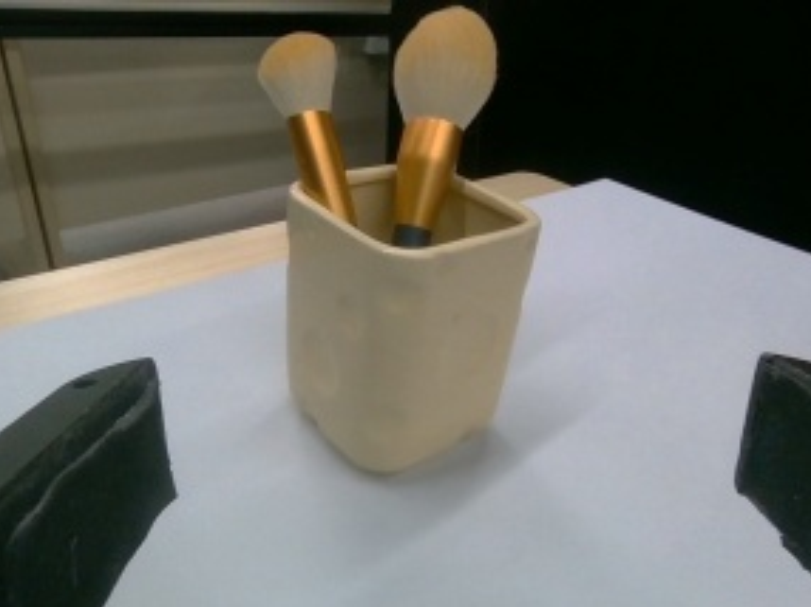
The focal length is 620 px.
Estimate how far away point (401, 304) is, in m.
0.21
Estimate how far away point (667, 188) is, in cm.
106.0
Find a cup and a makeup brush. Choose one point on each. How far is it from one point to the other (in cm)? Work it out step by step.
Cup: pixel (401, 313), depth ≈ 21.6 cm
Makeup brush: pixel (296, 69), depth ≈ 22.9 cm
Difference in the image plane ≈ 10.0 cm
Depth difference = 22.9 - 21.6 = 1.3 cm
Distance = √(difference in the image plane² + depth difference²) = √(10.0² + 1.3²) = 10.1 cm
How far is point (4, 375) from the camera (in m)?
0.30
